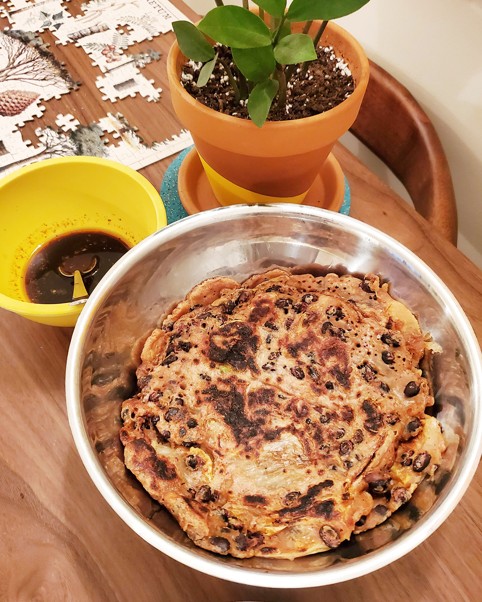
Query: How long do you think the clay pot rim at column 275, row 123 is in centimetres? Just the number.
Result: 14.1
Query: Tell me how wide the terracotta flower pot is. In centimetres, please. Just the number.
Result: 16.1
